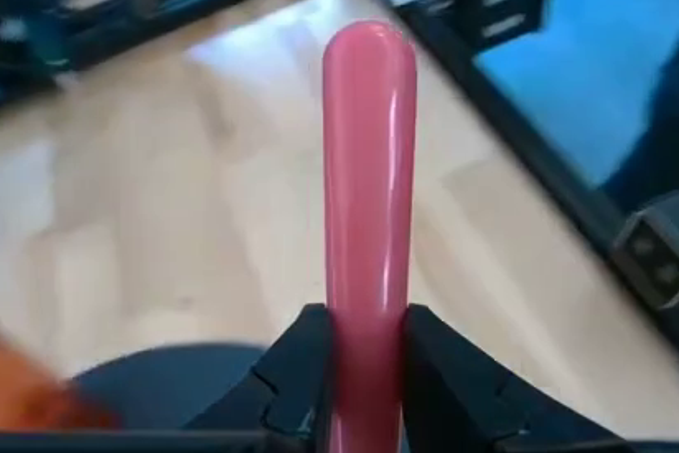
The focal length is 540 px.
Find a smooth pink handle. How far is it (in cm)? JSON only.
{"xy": [366, 236], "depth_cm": 9.4}
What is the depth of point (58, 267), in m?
0.41
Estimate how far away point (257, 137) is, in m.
0.43
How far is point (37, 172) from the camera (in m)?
0.47
